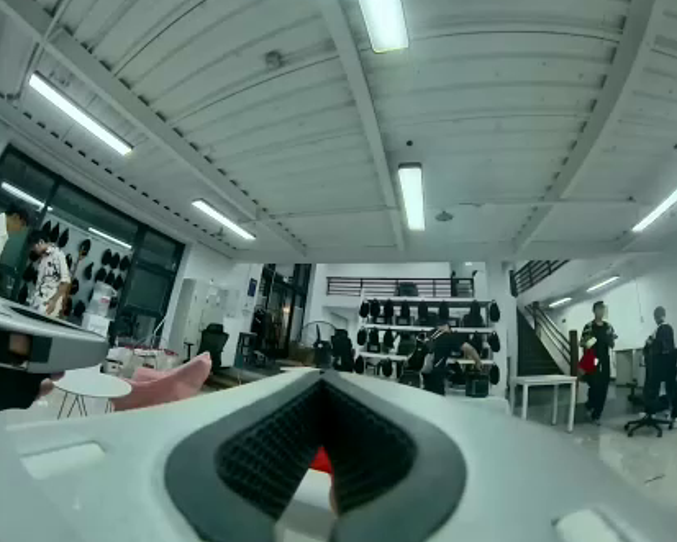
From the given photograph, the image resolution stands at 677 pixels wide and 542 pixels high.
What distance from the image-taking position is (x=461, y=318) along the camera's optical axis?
342.5 centimetres

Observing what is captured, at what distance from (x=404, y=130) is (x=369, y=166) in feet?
1.978

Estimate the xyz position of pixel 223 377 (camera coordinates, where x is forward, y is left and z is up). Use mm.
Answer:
(4225, 2115, -2034)

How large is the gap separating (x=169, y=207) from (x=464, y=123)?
4463 mm

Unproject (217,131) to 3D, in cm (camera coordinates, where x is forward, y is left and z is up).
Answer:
(205.0, 118.3, 136.4)

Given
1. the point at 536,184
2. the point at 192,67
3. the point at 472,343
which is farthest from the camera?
the point at 472,343

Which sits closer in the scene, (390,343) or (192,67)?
(192,67)

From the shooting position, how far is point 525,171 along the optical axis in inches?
85.42

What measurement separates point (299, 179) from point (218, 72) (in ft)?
4.939

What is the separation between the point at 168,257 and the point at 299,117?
3.977 meters

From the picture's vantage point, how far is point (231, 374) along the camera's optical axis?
14.725ft

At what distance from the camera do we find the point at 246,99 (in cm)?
168.7

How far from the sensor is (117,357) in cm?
288.4

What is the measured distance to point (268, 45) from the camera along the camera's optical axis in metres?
1.236

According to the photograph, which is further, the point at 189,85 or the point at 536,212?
the point at 536,212

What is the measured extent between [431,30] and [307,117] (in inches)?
46.29

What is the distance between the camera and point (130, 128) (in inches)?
74.08

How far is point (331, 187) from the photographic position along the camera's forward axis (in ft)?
9.651

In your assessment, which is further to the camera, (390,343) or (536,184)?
(390,343)

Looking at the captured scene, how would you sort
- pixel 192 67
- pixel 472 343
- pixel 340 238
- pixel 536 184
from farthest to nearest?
1. pixel 340 238
2. pixel 472 343
3. pixel 536 184
4. pixel 192 67

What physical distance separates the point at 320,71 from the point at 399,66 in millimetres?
554

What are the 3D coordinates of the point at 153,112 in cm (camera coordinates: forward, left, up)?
(172.5, 175.9, 150.5)

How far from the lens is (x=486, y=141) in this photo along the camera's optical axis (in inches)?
75.11
